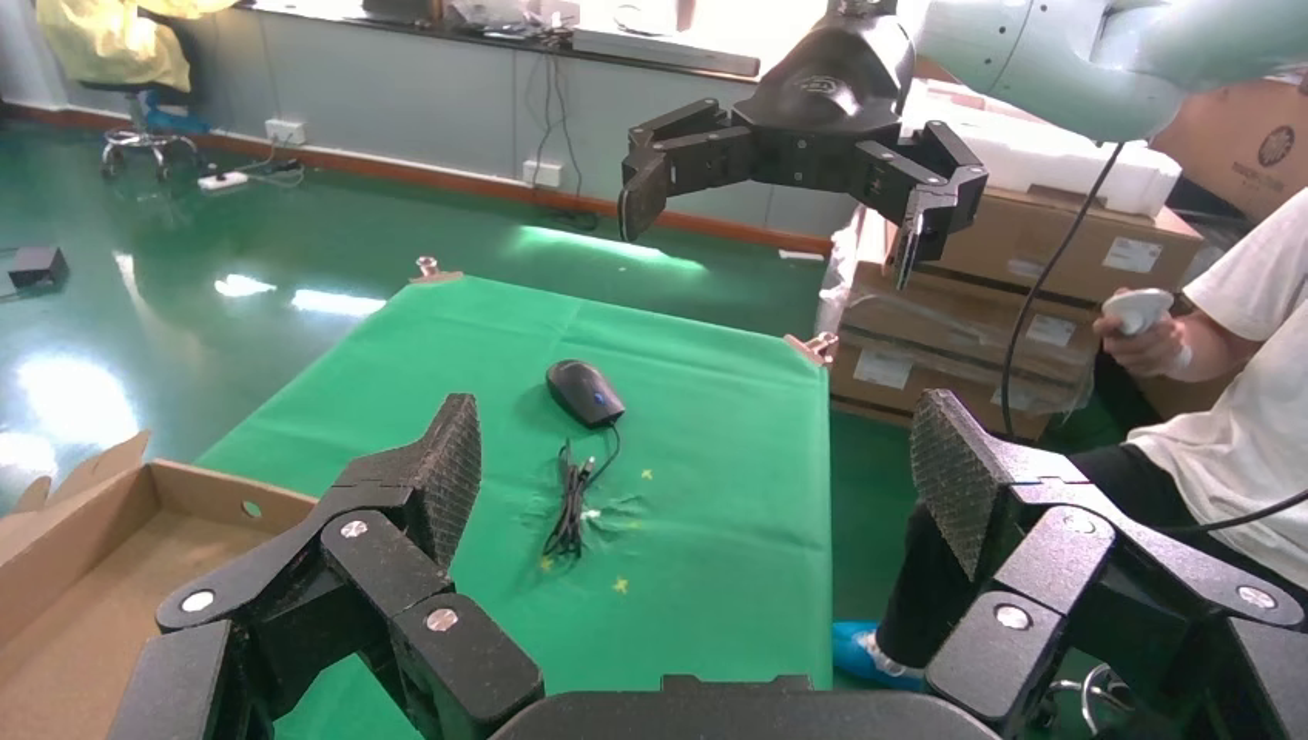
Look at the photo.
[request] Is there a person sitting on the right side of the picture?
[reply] Yes, someone in a white top is sitting on the right.
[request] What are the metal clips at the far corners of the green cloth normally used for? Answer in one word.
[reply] Clamping
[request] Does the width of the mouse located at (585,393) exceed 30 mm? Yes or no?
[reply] yes
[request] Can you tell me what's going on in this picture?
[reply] A robot gripper hovers over a table covered in green cloth with a wired computer device on it, while another robot arm and a seated person are nearby.
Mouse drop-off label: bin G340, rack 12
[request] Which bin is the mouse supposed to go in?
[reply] The mouse should go in bin G340.
